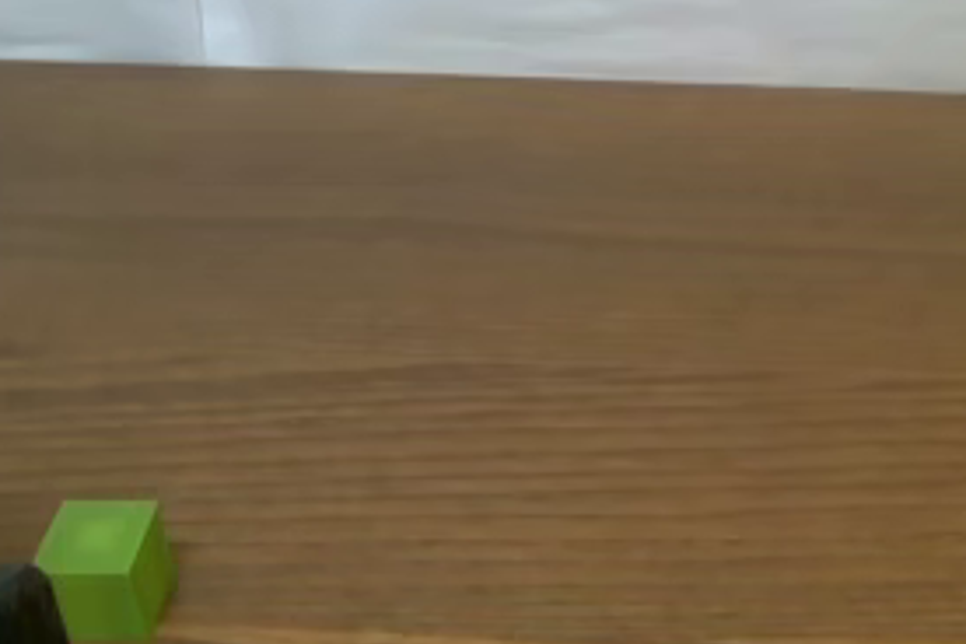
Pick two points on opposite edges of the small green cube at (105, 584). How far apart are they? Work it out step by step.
Actual size: about 3.7 cm
Edge pixels: (105, 502), (105, 642)
Size in pixels = 642 - 502 = 140 px
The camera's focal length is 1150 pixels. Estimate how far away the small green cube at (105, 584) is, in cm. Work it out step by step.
Depth = focal length * actual size / size in pixels = 1150 * 3.7 / 140 = 30.4 cm
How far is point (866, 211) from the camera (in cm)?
51.8
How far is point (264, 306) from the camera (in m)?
0.441
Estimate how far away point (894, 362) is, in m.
0.423
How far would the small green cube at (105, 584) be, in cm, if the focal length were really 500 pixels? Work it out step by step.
Depth = focal length * actual size / size in pixels = 500 * 3.7 / 140 = 13.2 cm
